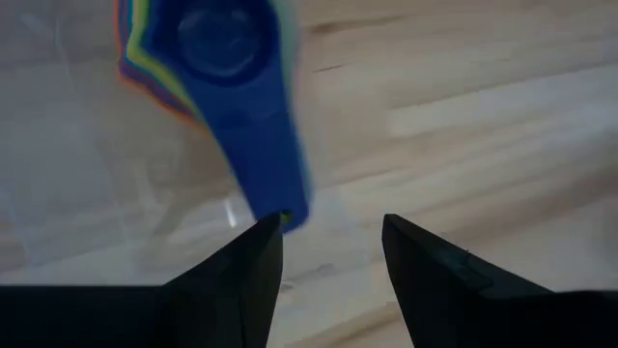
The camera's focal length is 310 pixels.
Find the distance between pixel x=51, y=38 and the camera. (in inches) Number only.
6.7
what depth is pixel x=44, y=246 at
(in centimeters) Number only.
18.2
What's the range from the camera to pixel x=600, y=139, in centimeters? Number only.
32.0
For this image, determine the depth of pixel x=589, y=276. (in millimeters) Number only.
341
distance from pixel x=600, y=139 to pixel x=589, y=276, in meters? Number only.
0.150
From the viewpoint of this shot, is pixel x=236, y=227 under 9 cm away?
no
